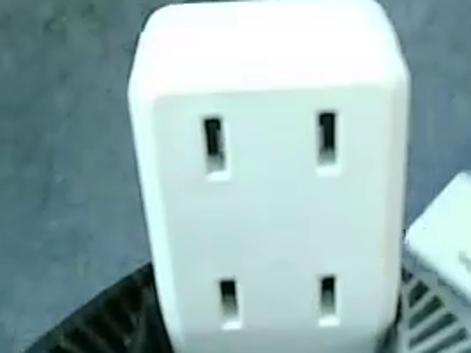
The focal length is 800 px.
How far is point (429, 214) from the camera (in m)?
0.25
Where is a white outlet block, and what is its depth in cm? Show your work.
Pixel: (272, 173)
Edges: (145, 204), (403, 190)
Apparent size = √((403 − 145)² + (204 − 190)²) = 258 px
Real size ≈ 3.4 cm
Depth = focal length × real size ÷ apparent size = 800 × 3.4 ÷ 258 = 10.5 cm
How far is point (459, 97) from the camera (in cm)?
25.4
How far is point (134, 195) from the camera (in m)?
0.29
